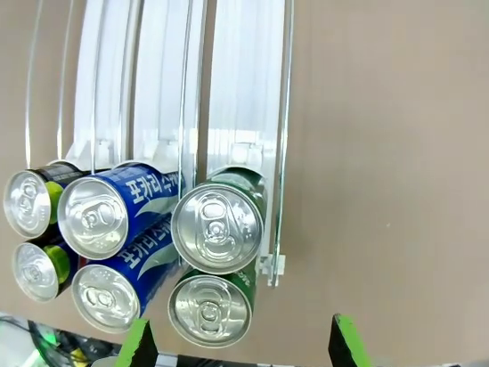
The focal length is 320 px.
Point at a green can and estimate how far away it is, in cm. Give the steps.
Location: (210, 306)
Endpoints: (168, 312), (254, 303)
Size in the image = sqrt((254 - 168)**2 + (312 - 303)**2) = 86 px
Actual size ~ 5.3 cm
Distance from the camera = focal length * actual size / size in the image = 320 * 5.3 / 86 = 19.7 cm
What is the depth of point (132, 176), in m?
0.20
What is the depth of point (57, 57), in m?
0.28
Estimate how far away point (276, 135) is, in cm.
28.8
